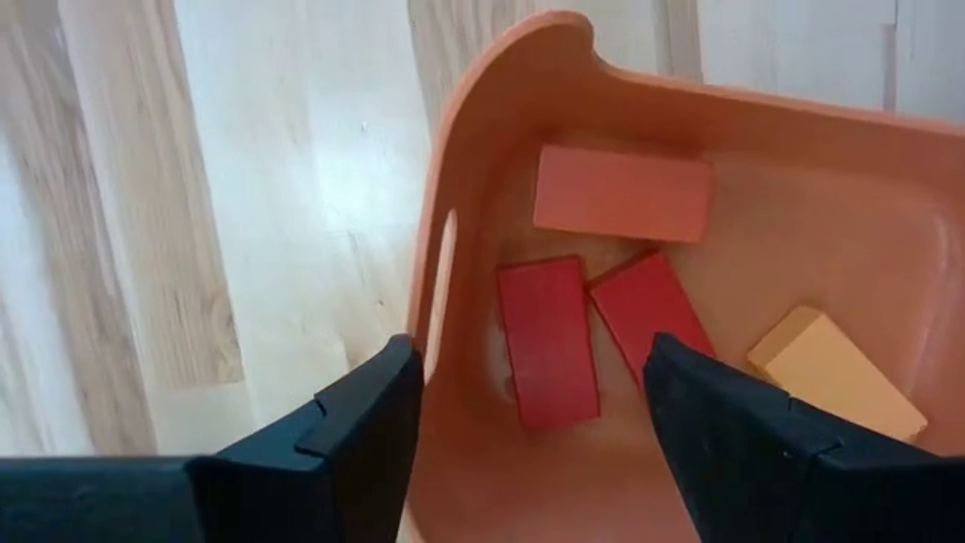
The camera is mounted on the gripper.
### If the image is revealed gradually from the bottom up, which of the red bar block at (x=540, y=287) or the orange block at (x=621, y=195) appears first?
The red bar block

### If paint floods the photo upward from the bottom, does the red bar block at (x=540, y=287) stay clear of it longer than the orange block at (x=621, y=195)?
No

